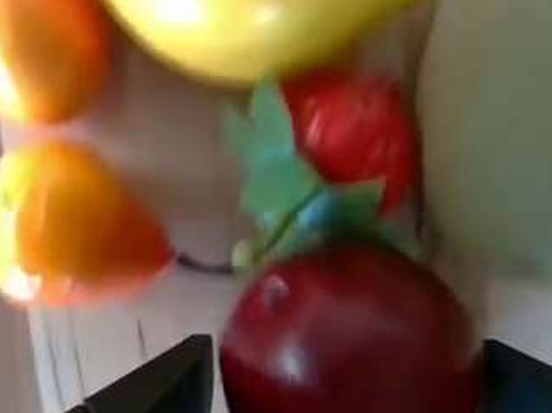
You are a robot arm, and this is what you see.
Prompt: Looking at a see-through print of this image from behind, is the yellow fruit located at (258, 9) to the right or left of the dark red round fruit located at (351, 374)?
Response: right

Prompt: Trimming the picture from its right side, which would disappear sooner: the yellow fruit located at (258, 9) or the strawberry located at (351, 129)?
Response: the strawberry

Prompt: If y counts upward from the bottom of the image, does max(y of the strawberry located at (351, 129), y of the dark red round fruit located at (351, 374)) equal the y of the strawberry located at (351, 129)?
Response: yes

